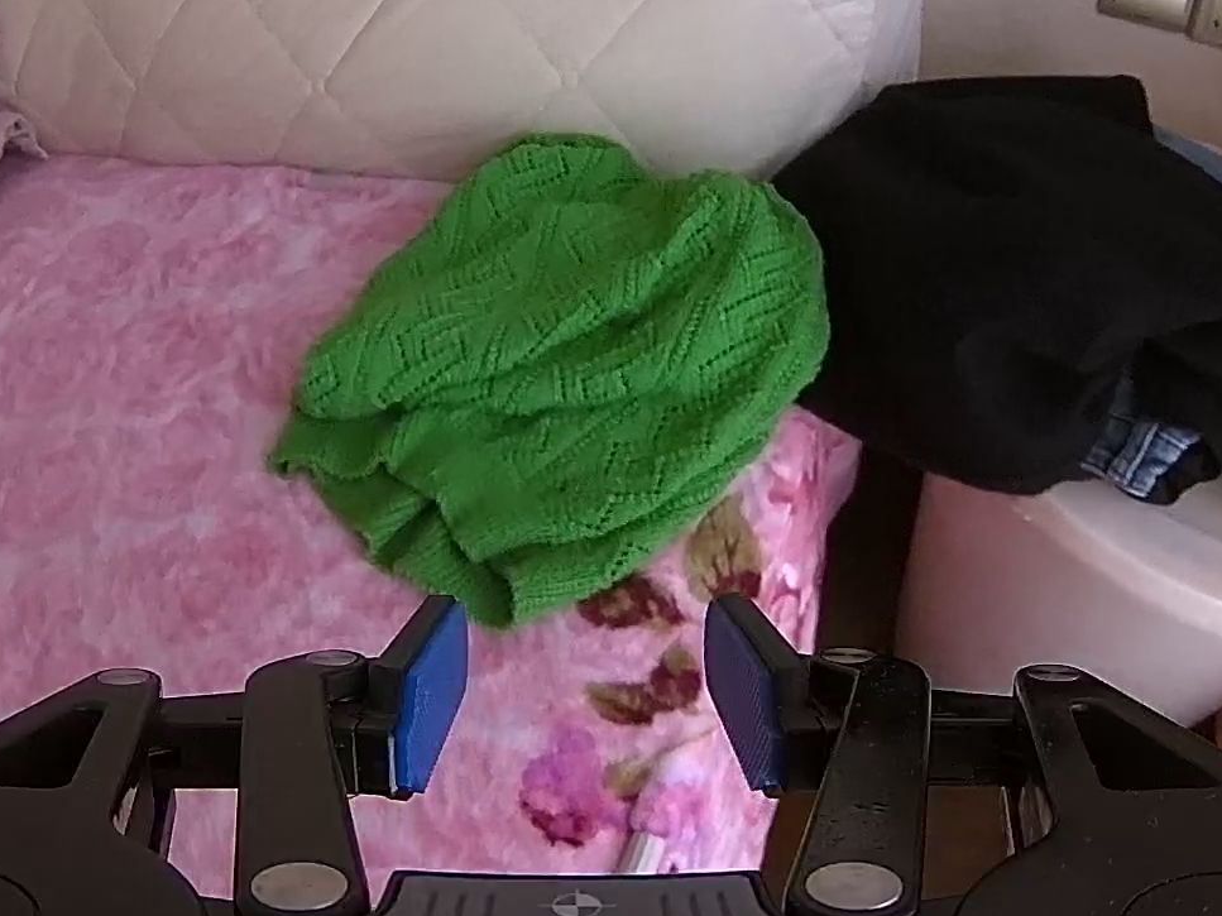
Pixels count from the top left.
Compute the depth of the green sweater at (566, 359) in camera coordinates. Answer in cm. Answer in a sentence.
In camera coordinates, the green sweater at (566, 359) has a depth of 58.7 centimetres.
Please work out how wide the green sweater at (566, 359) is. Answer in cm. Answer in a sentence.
The real-world width of the green sweater at (566, 359) is close to 33.9 centimetres.
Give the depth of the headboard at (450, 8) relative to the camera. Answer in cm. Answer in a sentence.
The distance from the camera to the headboard at (450, 8) is 69.4 centimetres.
